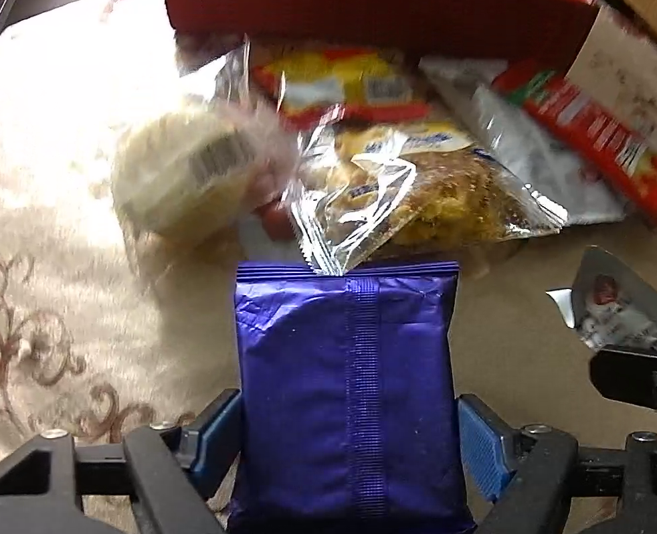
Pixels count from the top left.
How far does the purple packet at (348, 396) lie from the point of view of this shot in centimetres? Digits only.

13.7

Which of the two, the spot at pixel (455, 180) or the spot at pixel (624, 377), is further from the camera?

spot at pixel (455, 180)

I'd like the distance from the camera to the spot at pixel (609, 302). I need it in centimetres. Digits only.

14.0

The spot at pixel (348, 104) and the spot at pixel (185, 189): which one is nearer to the camera?

spot at pixel (185, 189)

